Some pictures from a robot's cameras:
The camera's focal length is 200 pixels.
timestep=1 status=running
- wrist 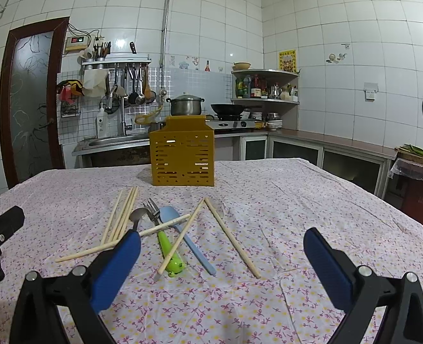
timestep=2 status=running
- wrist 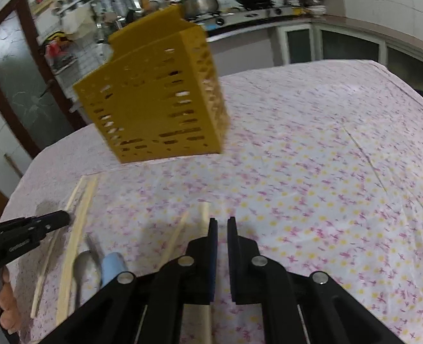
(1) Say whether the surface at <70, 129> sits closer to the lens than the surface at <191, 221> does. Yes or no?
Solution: no
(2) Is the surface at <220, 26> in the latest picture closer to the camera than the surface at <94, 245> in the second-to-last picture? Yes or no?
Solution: no
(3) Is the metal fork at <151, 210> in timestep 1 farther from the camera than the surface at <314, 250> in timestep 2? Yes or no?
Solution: yes
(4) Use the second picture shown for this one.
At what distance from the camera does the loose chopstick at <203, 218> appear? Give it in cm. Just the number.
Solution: 16.1
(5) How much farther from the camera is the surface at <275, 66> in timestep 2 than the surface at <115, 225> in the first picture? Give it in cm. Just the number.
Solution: 81.9
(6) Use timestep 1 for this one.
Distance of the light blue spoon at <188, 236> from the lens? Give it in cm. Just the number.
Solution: 27.4
